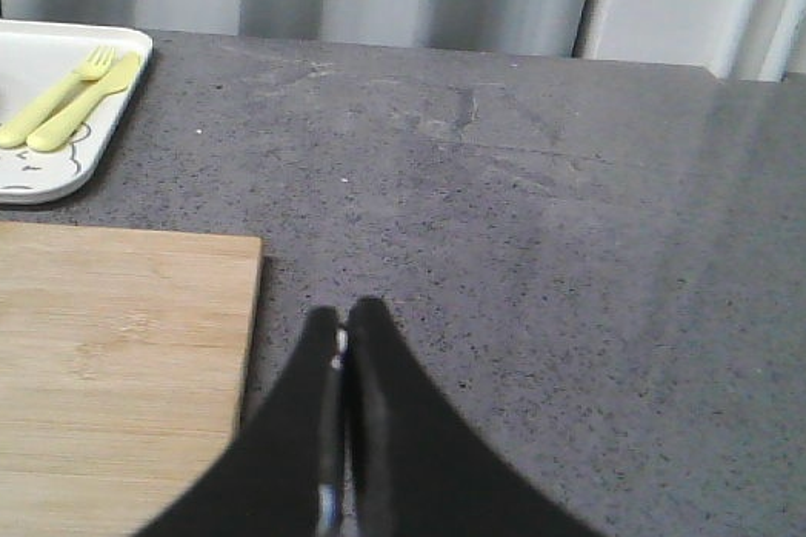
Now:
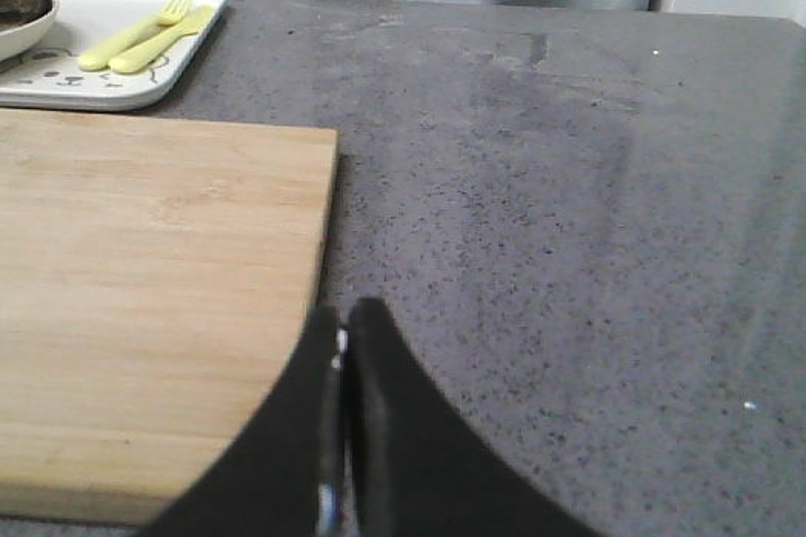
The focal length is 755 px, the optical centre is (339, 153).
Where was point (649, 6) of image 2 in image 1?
[574, 52]
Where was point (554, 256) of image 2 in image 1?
[468, 391]
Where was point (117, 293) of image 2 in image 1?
[30, 481]
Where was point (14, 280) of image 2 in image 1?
out of view
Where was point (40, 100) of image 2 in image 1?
out of view
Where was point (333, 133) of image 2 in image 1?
[257, 242]
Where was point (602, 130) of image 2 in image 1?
[521, 219]
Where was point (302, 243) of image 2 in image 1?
[220, 402]
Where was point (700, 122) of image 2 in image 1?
[613, 207]
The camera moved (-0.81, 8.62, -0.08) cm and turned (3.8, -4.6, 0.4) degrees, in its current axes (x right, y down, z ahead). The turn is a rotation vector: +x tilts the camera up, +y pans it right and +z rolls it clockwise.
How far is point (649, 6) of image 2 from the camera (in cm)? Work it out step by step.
Same point in image 1: (574, 52)
Lens distortion: small
With the camera's turn undone = (574, 52) rotated by (-3.8, 4.6, -0.4) degrees = (640, 99)
Parallax in y = 99 - 6 = 93 px
Pixels from centre = 99 - 153 = -54 px
Depth = (focal length · move down - pixels from centre · move ahead) / parallax = (755 · 8.62 - (-54) · (-0.08)) / 93 = (6508.1 - 4.32) / 93 = 6503.78 / 93 = 69.9 cm
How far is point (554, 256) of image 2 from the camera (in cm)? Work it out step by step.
Same point in image 1: (468, 391)
Lens distortion: small
With the camera's turn undone = (468, 391) rotated by (-3.8, 4.6, -0.4) degrees = (537, 451)
Parallax in y = 451 - 256 = 195 px
Pixels from centre = 451 - 153 = 298 px
Depth = (focal length · move down - pixels from centre · move ahead) / parallax = (755 · 8.62 - 298 · (-0.08)) / 195 = (6508.1 - (-23.84)) / 195 = 6531.94 / 195 = 33.5 cm
